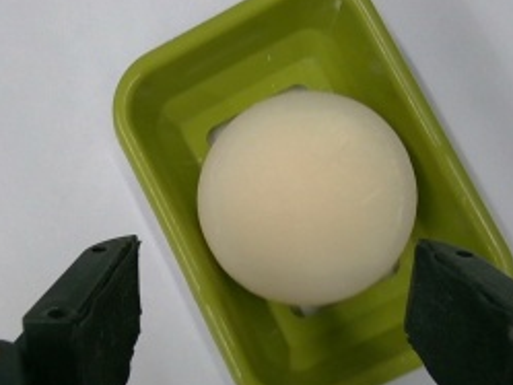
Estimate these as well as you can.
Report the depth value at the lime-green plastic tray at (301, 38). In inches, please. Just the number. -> 6.4
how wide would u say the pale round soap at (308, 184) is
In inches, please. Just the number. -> 2.5
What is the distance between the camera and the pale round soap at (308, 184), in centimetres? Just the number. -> 12.8
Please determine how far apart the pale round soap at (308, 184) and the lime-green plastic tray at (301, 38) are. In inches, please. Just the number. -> 2.6
